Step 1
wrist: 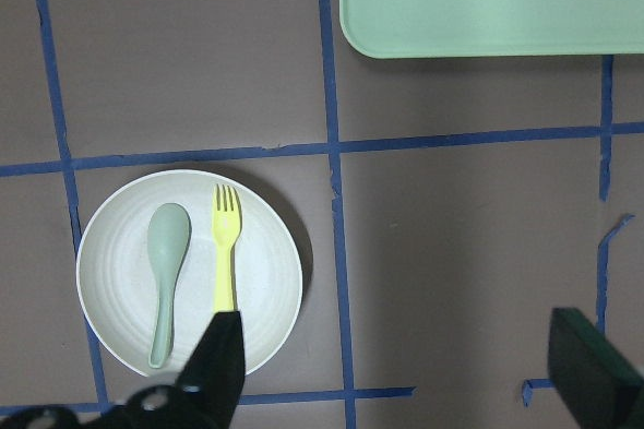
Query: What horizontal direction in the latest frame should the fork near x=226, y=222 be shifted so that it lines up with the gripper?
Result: Right
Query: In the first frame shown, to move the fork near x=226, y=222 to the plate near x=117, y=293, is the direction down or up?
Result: Down
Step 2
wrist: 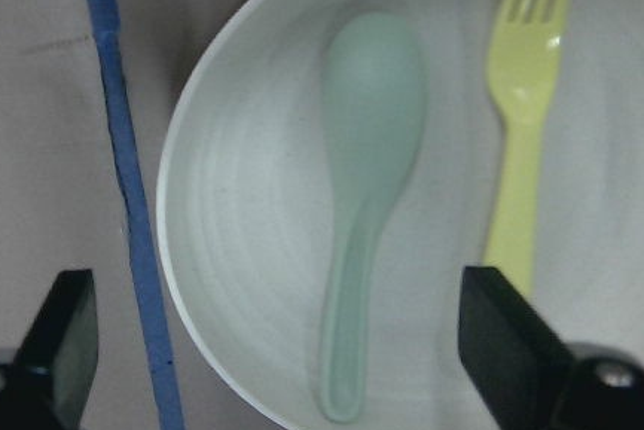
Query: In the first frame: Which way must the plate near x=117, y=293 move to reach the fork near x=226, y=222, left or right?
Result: Right
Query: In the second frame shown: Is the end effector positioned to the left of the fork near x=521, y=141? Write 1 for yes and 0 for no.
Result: 1
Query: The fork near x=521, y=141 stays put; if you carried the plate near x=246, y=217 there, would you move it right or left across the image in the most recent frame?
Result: Right
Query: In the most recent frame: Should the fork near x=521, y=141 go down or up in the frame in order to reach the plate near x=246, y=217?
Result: Down
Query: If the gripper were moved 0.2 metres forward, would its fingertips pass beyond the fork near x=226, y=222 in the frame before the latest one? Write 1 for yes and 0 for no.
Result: 0
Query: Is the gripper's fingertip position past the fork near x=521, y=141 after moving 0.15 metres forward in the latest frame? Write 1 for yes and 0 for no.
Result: 1
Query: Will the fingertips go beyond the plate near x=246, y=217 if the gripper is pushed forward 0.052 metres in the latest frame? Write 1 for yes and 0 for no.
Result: 0
